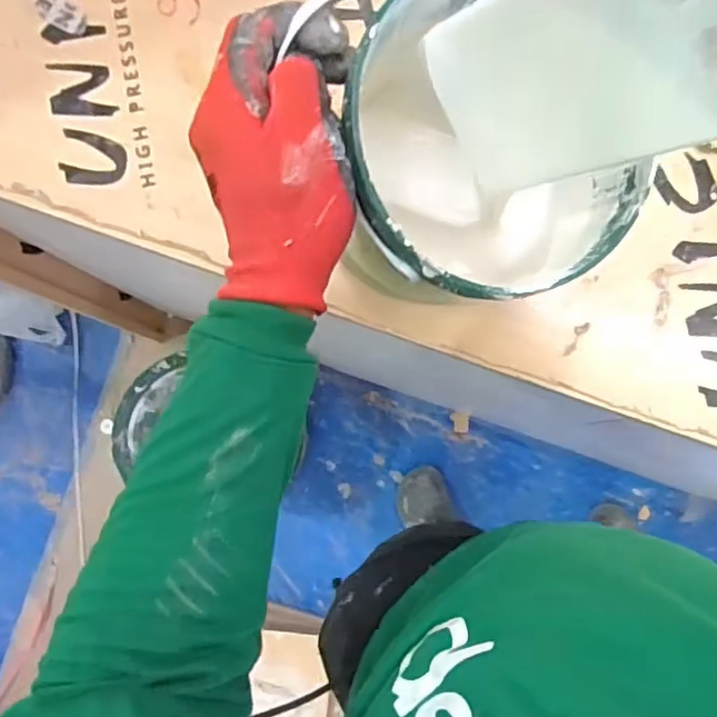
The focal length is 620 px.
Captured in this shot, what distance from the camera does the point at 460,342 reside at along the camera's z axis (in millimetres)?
542

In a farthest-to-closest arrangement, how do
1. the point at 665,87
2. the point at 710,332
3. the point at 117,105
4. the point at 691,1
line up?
the point at 117,105
the point at 710,332
the point at 665,87
the point at 691,1

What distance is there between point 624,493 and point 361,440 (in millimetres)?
613

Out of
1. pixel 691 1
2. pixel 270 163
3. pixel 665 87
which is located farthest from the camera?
pixel 270 163

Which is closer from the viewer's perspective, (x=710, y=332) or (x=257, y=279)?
(x=257, y=279)

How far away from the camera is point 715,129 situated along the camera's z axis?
9.46 inches

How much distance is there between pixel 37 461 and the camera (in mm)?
1522

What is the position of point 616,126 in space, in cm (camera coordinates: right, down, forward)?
(11.5, -10.1, 27.1)

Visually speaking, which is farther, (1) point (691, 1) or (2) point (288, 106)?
(2) point (288, 106)

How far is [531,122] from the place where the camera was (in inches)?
12.16

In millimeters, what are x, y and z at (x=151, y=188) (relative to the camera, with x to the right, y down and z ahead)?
(-180, -148, 588)

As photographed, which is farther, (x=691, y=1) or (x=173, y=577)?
(x=173, y=577)

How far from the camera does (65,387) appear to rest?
1.512m

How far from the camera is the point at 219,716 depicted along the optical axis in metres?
0.317

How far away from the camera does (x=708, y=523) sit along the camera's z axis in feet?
4.178

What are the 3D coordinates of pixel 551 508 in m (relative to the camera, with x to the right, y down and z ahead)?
(0.447, 0.348, 1.356)

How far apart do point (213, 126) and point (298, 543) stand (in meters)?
1.187

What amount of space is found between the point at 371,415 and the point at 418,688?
3.725ft

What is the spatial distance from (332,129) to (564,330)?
1.011 ft

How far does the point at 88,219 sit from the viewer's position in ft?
1.942

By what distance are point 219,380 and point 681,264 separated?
419 mm

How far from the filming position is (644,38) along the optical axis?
242 millimetres

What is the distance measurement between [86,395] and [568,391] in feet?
4.249
